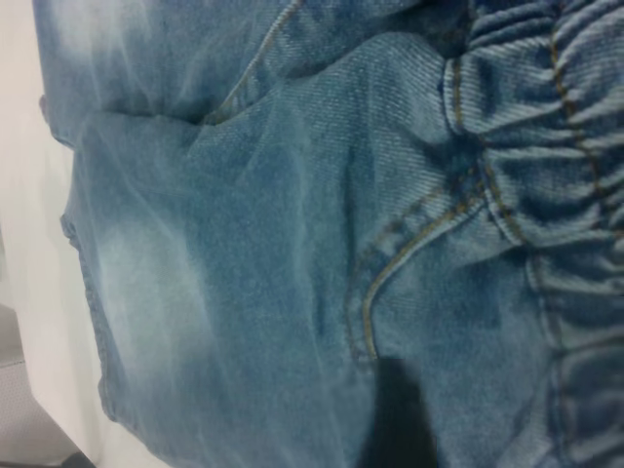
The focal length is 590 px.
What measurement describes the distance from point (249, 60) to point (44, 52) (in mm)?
289

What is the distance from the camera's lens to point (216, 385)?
28.7 cm

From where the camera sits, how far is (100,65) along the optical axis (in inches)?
14.45

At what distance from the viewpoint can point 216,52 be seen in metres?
0.253

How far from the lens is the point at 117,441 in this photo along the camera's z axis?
0.519 metres

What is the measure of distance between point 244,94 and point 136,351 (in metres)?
0.210

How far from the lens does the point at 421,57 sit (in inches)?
5.34

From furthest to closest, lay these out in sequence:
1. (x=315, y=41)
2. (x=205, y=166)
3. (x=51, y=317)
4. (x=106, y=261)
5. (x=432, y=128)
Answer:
(x=51, y=317) > (x=106, y=261) > (x=205, y=166) > (x=315, y=41) > (x=432, y=128)

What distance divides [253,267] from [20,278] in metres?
0.642

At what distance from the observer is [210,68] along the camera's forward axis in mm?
260

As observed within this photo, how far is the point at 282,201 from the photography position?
213 millimetres

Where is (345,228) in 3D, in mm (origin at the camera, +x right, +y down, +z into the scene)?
(11, -3, 166)

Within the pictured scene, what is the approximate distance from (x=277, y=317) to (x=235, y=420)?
0.217 ft

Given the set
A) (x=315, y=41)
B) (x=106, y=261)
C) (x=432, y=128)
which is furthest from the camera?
(x=106, y=261)

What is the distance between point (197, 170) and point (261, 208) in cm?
4.0

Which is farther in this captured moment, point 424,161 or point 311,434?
point 311,434

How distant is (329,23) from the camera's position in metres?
0.177

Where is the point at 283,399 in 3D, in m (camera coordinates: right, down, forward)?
(-0.009, 0.064, 0.240)

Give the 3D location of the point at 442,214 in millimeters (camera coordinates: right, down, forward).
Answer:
(32, -6, 138)

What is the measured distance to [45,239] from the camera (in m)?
0.628

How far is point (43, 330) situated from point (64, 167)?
281mm

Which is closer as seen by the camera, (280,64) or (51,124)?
(280,64)

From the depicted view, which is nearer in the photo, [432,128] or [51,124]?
[432,128]
